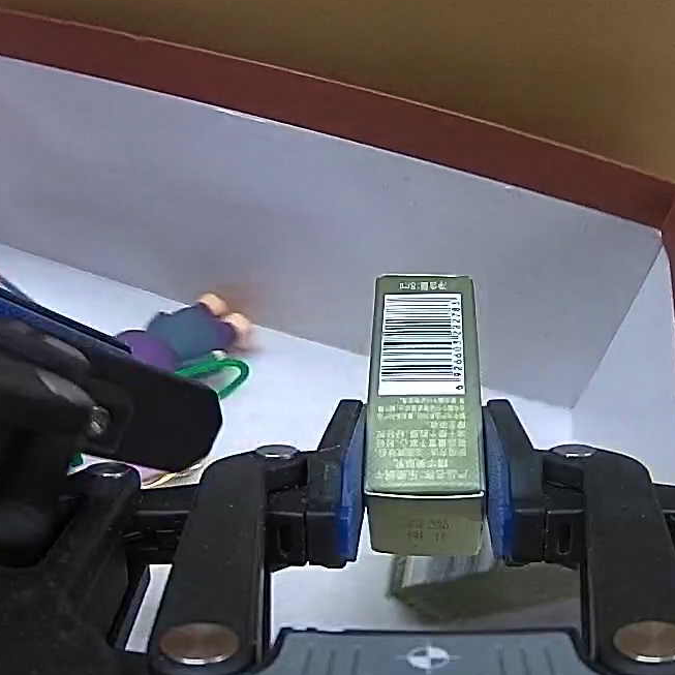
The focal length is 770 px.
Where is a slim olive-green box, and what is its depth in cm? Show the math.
Pixel: (426, 479)
Opposite edges: (368, 415), (480, 415)
Apparent size = 480 - 368 = 112 px
Actual size ≈ 1.9 cm
Depth = focal length × actual size / apparent size = 770 × 1.9 / 112 = 13.1 cm
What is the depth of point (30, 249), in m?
0.241
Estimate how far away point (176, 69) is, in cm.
19.9
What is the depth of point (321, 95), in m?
0.200
